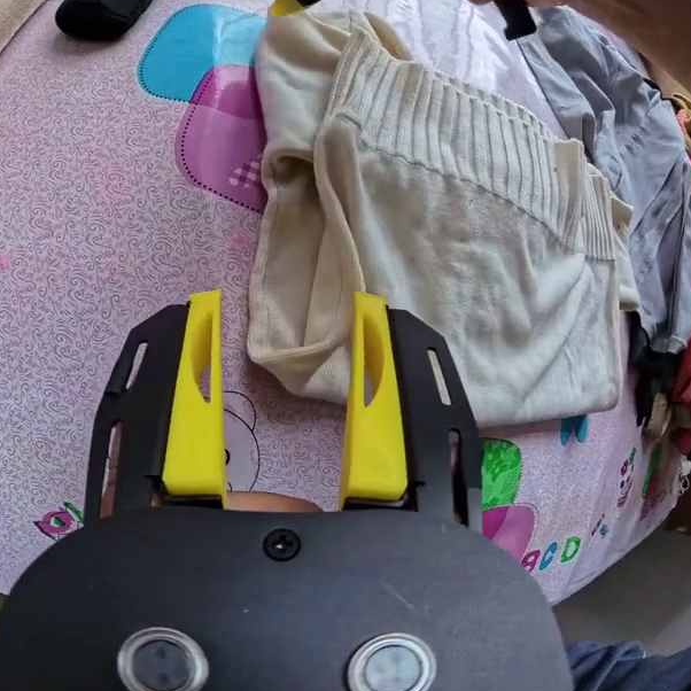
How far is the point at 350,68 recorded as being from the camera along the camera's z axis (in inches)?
7.94

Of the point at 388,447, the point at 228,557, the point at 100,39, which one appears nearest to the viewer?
the point at 228,557

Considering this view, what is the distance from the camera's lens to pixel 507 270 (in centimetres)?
24.6

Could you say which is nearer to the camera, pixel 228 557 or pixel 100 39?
pixel 228 557

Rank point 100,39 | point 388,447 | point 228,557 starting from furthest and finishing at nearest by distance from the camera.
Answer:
point 100,39 → point 388,447 → point 228,557

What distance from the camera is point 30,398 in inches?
5.89

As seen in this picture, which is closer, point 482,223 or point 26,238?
point 26,238

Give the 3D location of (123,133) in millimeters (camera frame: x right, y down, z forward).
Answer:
(-157, -154, 163)

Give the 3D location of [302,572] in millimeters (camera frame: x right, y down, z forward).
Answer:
(-5, 39, 48)

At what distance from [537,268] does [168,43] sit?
38.2 centimetres

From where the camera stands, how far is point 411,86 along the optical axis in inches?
8.52

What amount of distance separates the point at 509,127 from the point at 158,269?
330 millimetres

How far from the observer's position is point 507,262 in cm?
24.7

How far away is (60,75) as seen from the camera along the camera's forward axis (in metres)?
0.131

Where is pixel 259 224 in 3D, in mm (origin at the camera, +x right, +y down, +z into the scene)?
(-58, -84, 207)

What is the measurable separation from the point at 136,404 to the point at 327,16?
0.329 m

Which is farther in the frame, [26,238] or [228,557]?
[26,238]

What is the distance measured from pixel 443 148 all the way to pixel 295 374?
20.5 cm

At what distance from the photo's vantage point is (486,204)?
0.235 meters

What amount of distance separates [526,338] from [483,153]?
0.156 meters

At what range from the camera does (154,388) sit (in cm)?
7.4

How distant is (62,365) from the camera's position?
16.0 centimetres

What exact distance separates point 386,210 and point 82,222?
217 millimetres
